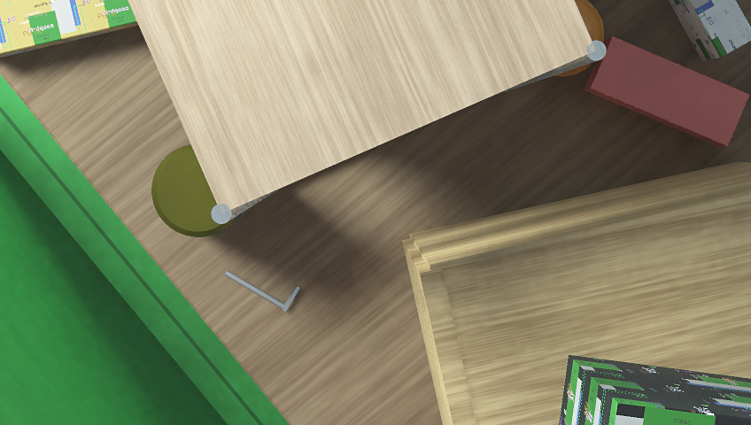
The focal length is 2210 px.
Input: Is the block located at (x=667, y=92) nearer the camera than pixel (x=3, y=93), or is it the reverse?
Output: the block located at (x=667, y=92)
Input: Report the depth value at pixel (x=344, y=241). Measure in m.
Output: 1.68 meters
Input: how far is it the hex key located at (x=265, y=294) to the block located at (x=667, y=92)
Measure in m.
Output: 0.34 meters
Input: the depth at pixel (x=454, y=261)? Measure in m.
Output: 1.26 meters
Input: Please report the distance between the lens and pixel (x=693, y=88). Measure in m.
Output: 1.64 meters
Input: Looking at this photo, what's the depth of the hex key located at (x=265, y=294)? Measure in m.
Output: 1.68 meters
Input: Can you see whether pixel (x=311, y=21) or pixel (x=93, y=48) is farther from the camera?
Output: pixel (x=93, y=48)
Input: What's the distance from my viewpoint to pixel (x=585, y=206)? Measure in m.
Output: 1.51 meters
